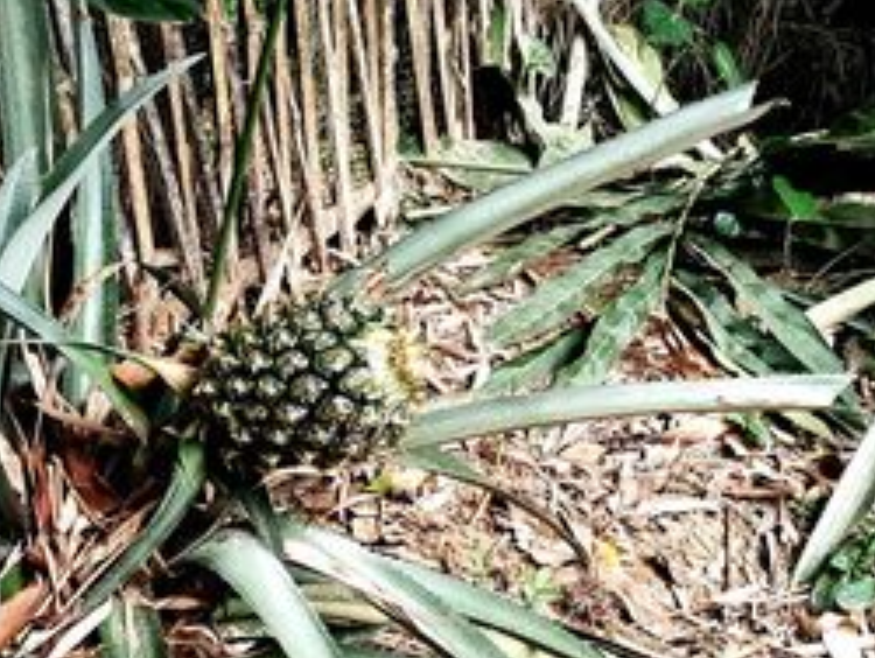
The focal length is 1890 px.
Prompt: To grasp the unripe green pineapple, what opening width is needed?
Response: ~0.11 metres

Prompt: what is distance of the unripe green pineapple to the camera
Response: ~1.27 metres

